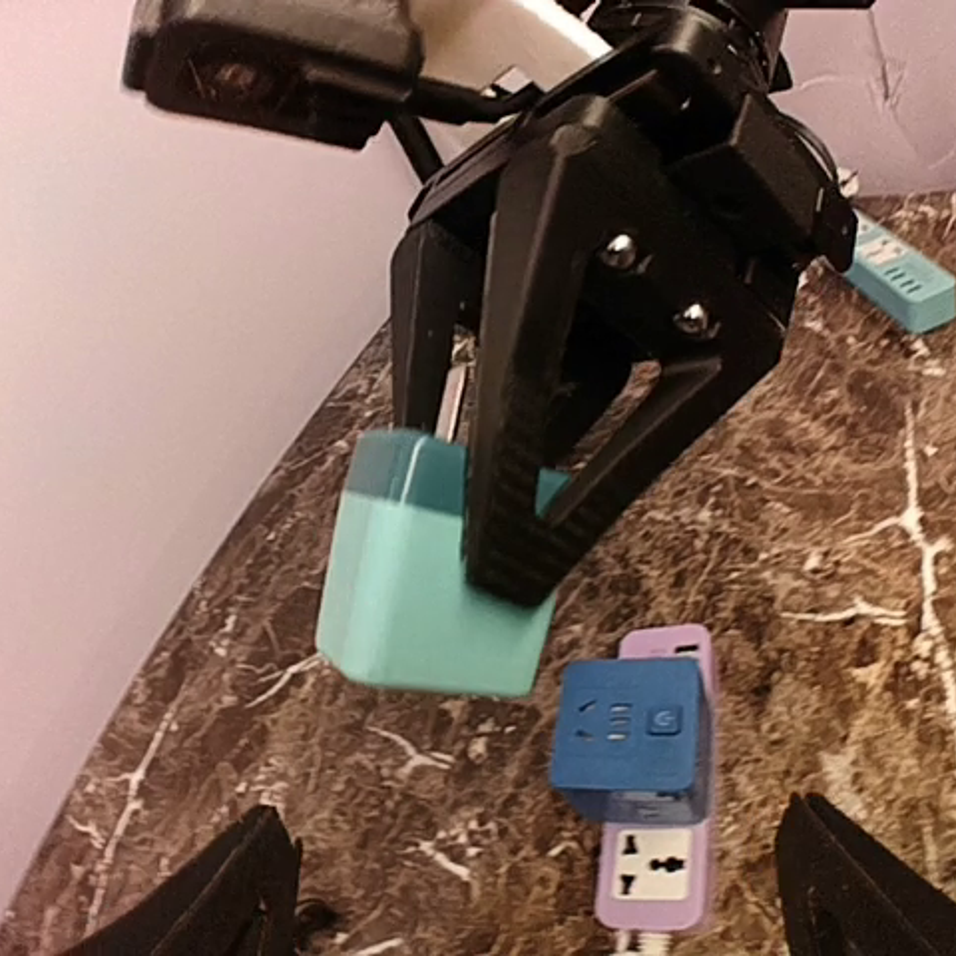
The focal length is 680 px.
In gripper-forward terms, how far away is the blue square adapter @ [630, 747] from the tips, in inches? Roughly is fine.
About 5 inches.

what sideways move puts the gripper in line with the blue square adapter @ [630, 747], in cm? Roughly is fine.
Best guess: 4 centimeters right.

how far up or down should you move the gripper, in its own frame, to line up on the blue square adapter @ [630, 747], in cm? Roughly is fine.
You'd move 11 centimeters down.

